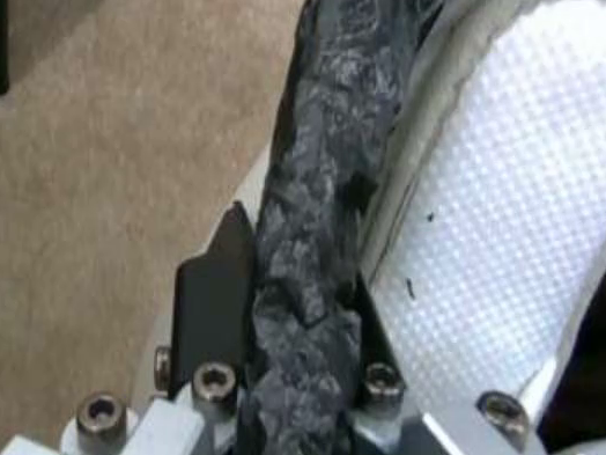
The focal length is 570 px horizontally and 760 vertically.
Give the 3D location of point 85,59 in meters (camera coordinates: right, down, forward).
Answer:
(-0.217, -0.126, 0.539)

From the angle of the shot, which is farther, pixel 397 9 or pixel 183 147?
pixel 183 147

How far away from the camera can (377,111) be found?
11.3 centimetres

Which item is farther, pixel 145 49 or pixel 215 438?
pixel 145 49

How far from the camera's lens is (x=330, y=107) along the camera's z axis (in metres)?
0.11

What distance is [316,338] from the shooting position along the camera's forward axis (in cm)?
10.0

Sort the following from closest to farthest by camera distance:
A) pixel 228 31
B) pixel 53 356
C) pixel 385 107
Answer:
pixel 385 107 < pixel 53 356 < pixel 228 31

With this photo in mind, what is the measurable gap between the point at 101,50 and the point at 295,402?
525 millimetres

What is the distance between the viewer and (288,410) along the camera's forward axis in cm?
9.3

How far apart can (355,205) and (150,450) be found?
5.1cm

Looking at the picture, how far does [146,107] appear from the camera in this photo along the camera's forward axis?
0.55 m

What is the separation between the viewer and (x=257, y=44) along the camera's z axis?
65.8 cm

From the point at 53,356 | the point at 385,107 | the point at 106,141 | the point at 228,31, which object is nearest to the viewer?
the point at 385,107

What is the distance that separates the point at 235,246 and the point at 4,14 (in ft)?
1.34

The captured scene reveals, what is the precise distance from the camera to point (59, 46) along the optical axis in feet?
1.74

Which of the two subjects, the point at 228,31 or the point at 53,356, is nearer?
the point at 53,356

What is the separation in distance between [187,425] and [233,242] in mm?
47

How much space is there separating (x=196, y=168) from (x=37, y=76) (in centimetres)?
16.4

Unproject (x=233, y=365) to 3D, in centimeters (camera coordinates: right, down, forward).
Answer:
(-1.3, 1.9, 10.3)

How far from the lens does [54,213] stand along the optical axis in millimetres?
461

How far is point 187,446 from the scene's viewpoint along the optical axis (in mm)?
82

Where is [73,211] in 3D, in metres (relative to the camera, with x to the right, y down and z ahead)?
(-0.199, -0.011, 0.468)

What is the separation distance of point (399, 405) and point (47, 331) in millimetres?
385
